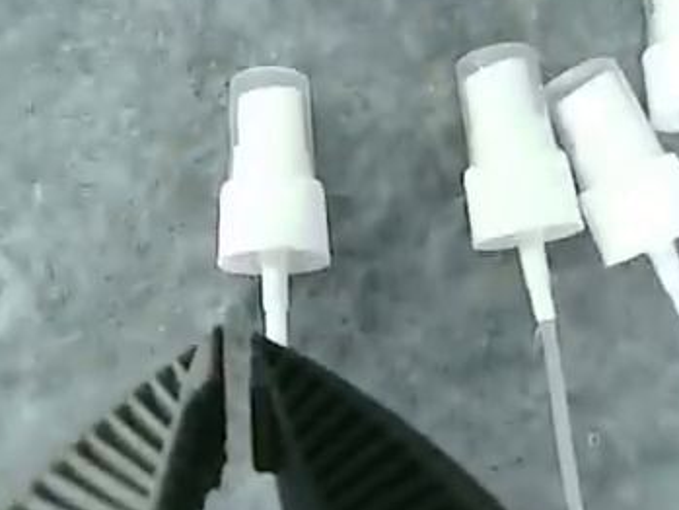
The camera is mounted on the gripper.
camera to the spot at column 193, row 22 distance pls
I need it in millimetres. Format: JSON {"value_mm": 193}
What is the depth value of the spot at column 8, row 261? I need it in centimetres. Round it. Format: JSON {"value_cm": 18}
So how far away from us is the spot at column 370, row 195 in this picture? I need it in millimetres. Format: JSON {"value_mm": 185}
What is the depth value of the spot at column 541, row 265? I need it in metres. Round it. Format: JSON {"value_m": 0.18}
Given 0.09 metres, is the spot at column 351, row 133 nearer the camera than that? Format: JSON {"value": false}
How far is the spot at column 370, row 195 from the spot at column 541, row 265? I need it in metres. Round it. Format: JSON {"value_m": 0.04}
